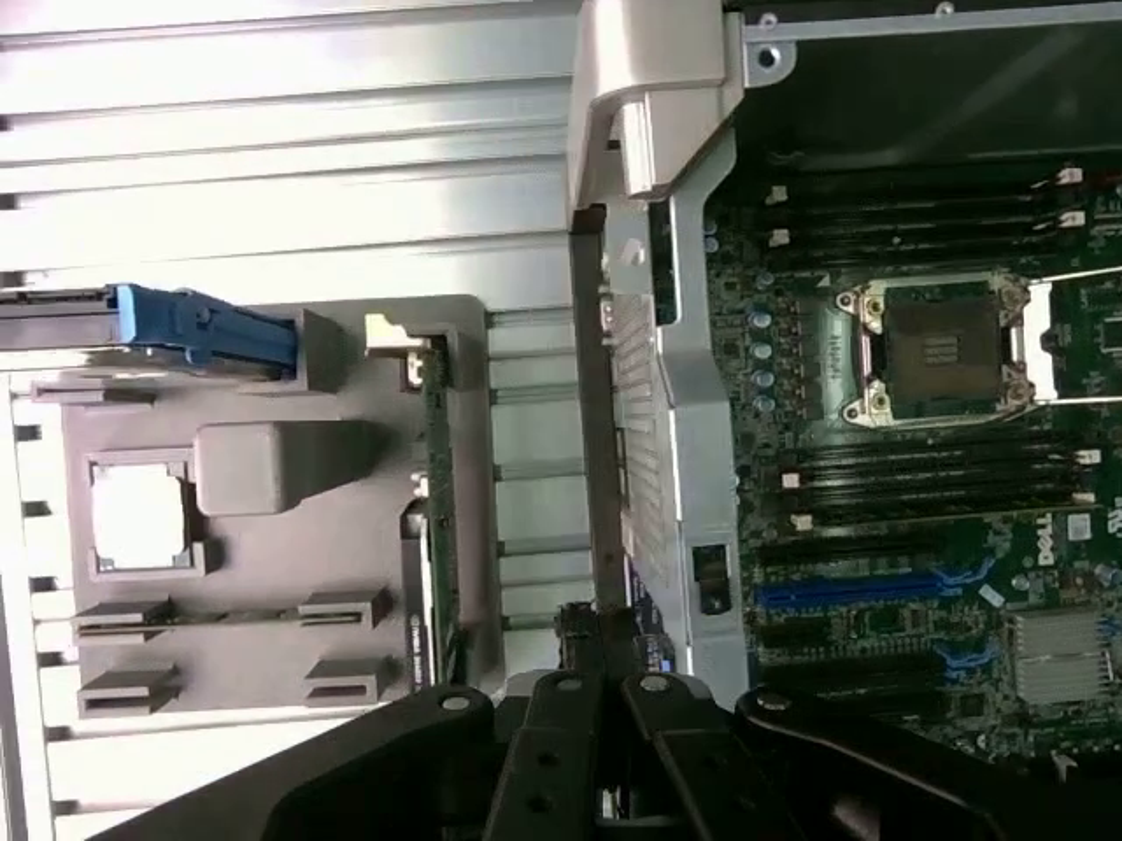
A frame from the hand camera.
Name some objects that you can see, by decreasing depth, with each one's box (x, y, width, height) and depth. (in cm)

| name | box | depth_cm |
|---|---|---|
| gray component tray | [63, 296, 438, 415] | 35.3 |
| black RAM slot | [763, 652, 182, 42] | 34.7 |
| black RAM slot | [836, 689, 114, 33] | 34.7 |
| black RAM slot | [754, 617, 77, 33] | 34.6 |
| black RAM slot | [754, 531, 191, 38] | 34.4 |
| black RAM slot | [789, 431, 291, 39] | 34.3 |
| black RAM slot | [792, 459, 290, 37] | 34.3 |
| black RAM slot | [798, 489, 277, 38] | 34.3 |
| black RAM slot | [785, 447, 293, 37] | 34.3 |
| green computer motherboard | [705, 159, 417, 607] | 34.1 |
| black RAM slot | [763, 233, 301, 40] | 34.0 |
| black RAM slot | [768, 228, 293, 33] | 34.0 |
| black RAM slot | [784, 475, 296, 37] | 34.0 |
| black RAM slot | [754, 217, 307, 34] | 34.0 |
| black RAM slot | [764, 166, 318, 44] | 33.9 |
| black RAM slot | [756, 193, 329, 35] | 33.6 |
| green expansion card | [401, 338, 65, 352] | 28.0 |

